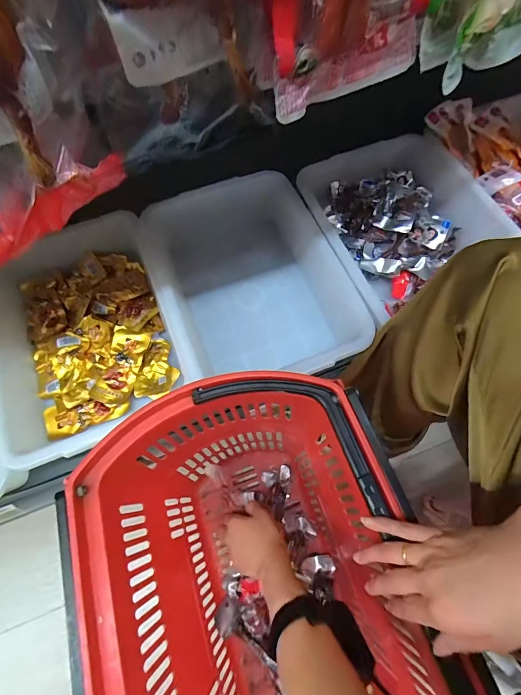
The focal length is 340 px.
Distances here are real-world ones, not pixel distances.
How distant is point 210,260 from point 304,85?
1.290ft

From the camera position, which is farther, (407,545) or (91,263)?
(91,263)

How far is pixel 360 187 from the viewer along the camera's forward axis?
67.1 cm

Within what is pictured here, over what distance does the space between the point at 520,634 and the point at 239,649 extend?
18.89 inches

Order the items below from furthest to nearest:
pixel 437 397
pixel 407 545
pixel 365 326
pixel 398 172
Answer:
pixel 398 172 > pixel 365 326 > pixel 437 397 > pixel 407 545

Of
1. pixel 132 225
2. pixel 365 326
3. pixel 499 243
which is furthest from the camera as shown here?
pixel 132 225

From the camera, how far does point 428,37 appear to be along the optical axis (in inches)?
11.08

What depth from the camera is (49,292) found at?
601mm

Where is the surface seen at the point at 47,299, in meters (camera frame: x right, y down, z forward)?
(-0.374, -0.084, 0.599)

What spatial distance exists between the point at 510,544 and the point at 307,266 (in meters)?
0.486

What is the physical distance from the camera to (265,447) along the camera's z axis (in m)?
0.634

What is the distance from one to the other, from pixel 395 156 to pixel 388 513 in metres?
0.640

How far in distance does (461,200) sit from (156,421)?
0.628 m

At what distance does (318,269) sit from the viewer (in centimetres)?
59.9

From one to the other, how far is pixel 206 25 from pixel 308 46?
8.3cm

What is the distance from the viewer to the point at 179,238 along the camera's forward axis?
0.630m

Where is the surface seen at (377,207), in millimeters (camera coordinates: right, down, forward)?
(225, -269, 655)

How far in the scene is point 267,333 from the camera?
1.952ft

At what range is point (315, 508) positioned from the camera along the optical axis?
599mm

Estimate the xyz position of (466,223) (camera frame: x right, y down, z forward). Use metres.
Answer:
(0.378, -0.228, 0.626)

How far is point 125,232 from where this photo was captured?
1.988 ft

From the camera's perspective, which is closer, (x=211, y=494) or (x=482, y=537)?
(x=482, y=537)

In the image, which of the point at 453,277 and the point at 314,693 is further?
the point at 453,277
